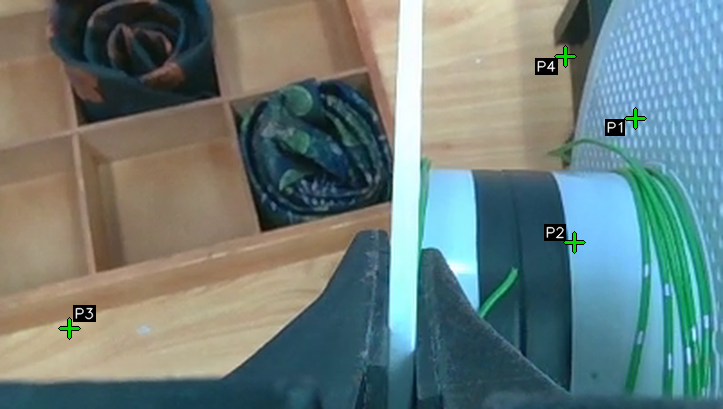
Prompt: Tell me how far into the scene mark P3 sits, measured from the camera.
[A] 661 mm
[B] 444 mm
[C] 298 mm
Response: B

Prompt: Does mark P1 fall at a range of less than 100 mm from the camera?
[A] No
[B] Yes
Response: A

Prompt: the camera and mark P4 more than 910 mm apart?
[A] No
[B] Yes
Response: A

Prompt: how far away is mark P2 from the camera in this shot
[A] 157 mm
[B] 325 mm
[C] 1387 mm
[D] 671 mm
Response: A

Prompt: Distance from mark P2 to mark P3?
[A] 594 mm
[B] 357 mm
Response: B

